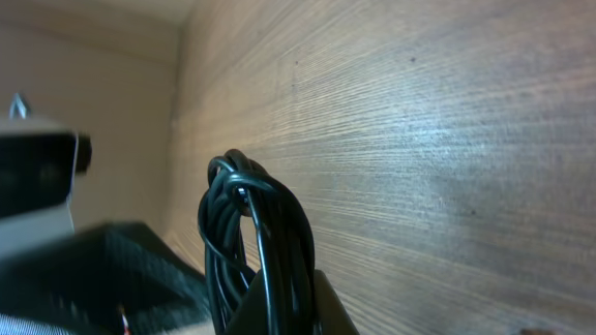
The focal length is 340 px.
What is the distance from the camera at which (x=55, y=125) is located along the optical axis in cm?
15.6

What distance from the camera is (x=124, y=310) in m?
0.172

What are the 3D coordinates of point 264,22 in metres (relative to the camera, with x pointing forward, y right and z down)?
(0.437, -0.044, -0.191)

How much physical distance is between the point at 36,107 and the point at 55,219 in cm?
78.1

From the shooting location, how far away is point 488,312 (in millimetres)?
169

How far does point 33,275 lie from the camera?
0.146 m

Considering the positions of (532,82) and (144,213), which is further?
(144,213)

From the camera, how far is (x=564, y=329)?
0.468ft

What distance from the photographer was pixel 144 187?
2.844ft

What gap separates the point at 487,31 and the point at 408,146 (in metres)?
0.079

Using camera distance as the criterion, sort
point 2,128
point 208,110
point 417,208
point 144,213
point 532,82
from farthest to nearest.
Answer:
point 144,213 → point 208,110 → point 417,208 → point 532,82 → point 2,128

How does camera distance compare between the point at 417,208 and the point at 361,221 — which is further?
the point at 361,221

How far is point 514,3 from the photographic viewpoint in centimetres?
17.0

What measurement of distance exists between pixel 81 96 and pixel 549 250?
93.7cm

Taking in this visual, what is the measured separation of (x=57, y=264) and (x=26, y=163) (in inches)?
1.89

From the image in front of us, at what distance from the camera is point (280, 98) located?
0.378 metres

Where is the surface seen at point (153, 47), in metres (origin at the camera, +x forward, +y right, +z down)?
(0.882, -0.385, -0.322)

